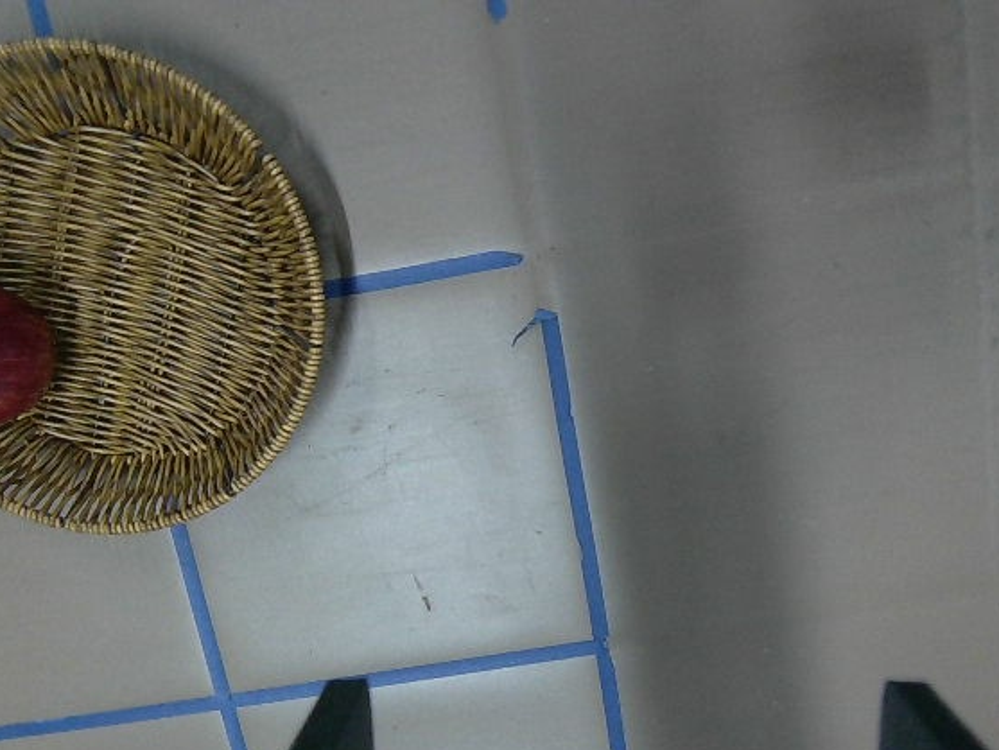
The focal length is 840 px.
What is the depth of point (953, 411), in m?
0.472
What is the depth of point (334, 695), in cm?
13.5
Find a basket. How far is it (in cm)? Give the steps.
Location: (126, 201)
Opposite edges: (142, 58), (142, 530)
Size in pixels = 530 − 58 = 472 px
Physical size ≈ 23.7 cm
Distance = focal length × physical size ÷ size in pixels = 840 × 23.7 ÷ 472 = 42.2 cm
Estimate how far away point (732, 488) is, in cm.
48.1
